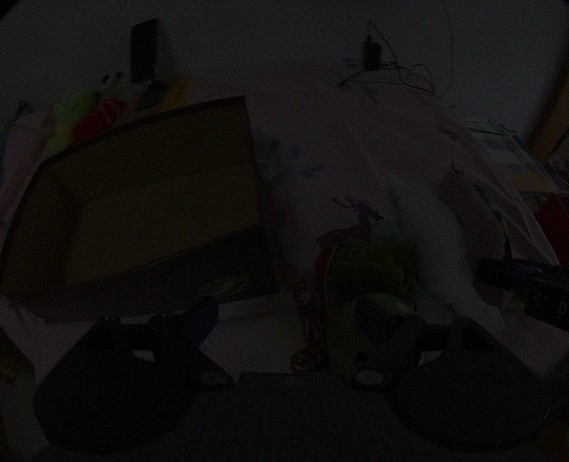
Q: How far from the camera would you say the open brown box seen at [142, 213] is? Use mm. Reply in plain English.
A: It's roughly 317 millimeters from the lens.
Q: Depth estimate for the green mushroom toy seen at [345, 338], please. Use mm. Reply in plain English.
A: Close to 182 millimeters.
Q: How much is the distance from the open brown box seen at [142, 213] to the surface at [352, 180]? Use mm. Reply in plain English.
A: Around 288 millimeters, point to point.
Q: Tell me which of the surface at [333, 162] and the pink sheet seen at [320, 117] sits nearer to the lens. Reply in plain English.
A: The closer one is the surface at [333, 162].
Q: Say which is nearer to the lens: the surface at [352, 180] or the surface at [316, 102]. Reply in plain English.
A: Should be the surface at [352, 180].
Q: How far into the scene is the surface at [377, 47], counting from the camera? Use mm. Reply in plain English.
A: It's roughly 455 millimeters from the lens.
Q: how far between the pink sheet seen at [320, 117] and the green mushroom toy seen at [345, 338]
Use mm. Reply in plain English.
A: Best guess: 377 millimeters.
